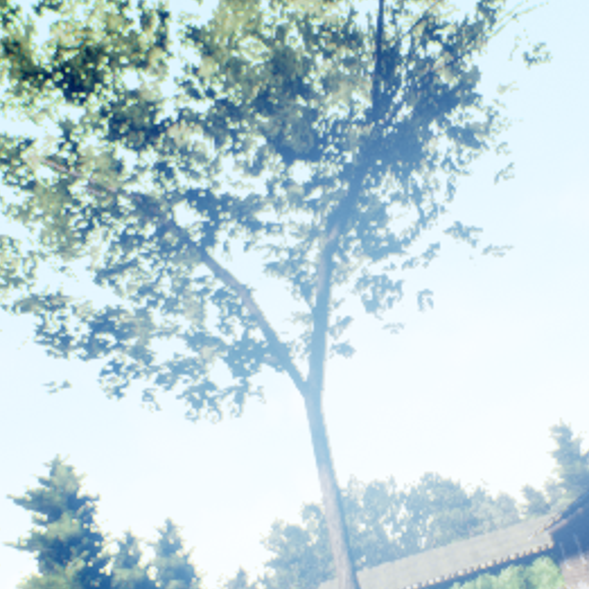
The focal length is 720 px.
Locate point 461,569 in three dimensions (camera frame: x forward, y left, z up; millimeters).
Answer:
(44908, -11140, -18370)

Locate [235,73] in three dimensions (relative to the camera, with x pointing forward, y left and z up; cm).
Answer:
(1963, 126, 544)

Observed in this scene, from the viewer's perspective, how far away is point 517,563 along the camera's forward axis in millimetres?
45427

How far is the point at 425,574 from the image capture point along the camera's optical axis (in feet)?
152

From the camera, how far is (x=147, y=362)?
2228 centimetres

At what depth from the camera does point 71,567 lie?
35.1 m

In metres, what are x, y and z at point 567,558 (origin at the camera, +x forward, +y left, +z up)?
(37.71, -15.58, -15.11)

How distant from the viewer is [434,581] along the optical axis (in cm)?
4612

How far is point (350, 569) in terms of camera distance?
62.3ft

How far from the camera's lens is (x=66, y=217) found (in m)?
22.8

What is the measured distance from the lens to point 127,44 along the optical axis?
64.2 feet

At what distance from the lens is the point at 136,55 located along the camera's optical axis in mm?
20809
